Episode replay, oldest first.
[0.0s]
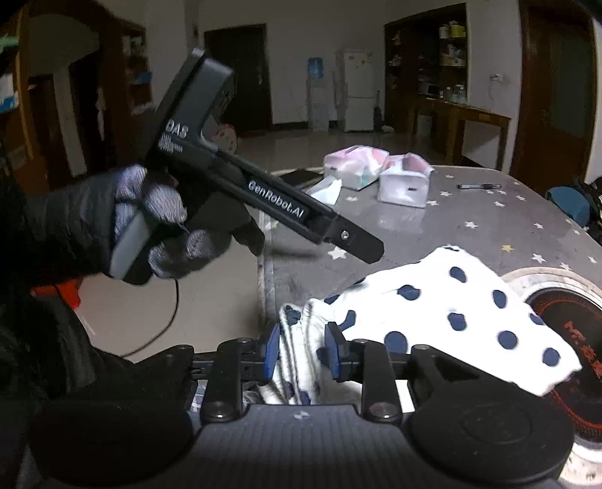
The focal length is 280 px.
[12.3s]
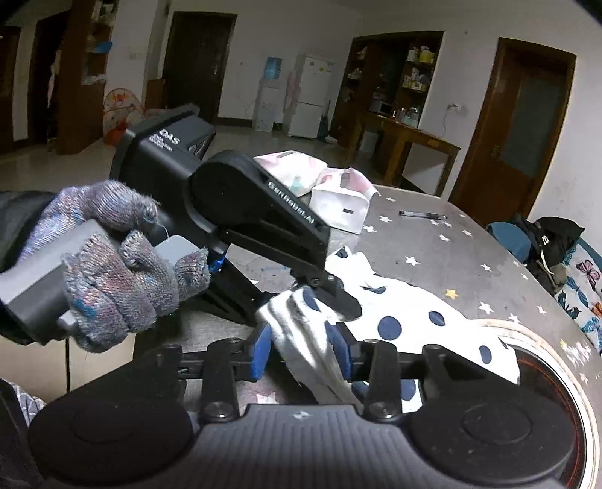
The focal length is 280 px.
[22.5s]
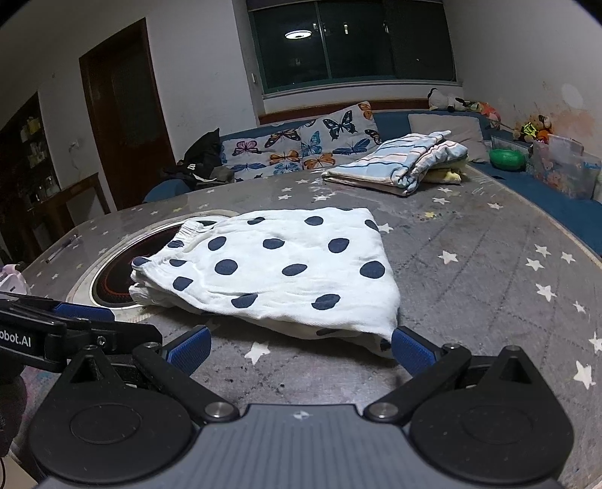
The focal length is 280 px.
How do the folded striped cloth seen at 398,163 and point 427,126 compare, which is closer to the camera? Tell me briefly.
The folded striped cloth seen at 398,163 is the nearer one.
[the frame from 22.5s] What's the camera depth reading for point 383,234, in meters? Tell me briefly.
0.3 metres from the camera.
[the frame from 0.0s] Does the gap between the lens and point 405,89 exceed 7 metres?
No.
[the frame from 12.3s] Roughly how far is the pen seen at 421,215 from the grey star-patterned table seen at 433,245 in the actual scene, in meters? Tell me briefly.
I'd say 0.1 metres.
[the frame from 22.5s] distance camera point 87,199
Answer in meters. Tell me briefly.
Point 87,199 sits about 2.3 metres away.
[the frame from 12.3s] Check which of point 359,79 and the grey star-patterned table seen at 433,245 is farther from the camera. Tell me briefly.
Farther: point 359,79
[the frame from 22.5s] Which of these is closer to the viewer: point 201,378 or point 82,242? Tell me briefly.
Point 201,378 sits closer.
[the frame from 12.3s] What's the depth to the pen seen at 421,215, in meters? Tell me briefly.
Somewhere near 0.5 metres.
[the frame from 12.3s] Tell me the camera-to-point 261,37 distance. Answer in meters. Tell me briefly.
Roughly 3.4 metres from the viewpoint.
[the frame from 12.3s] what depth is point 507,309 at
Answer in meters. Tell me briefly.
Around 0.3 metres.
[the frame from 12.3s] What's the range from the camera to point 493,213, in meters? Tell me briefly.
About 2.0 metres.
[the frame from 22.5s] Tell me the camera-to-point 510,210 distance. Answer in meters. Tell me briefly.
Point 510,210 sits about 0.3 metres away.
